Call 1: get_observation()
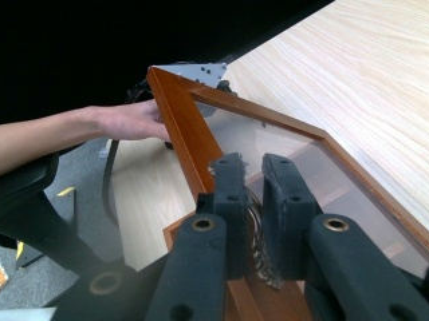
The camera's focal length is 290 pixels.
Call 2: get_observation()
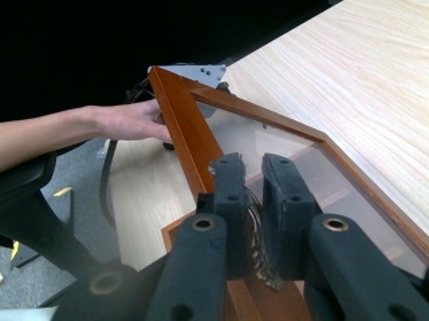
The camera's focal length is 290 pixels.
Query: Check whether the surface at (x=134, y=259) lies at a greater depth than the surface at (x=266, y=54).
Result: No.
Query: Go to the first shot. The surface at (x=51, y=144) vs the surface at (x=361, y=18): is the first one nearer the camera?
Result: Yes.
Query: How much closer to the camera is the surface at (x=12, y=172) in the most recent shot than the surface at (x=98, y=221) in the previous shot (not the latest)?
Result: 41.6 inches.
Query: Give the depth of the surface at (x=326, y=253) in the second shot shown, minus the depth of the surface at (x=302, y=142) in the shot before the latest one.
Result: -9.9 inches.
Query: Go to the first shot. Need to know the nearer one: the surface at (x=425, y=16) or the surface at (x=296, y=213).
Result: The surface at (x=296, y=213).
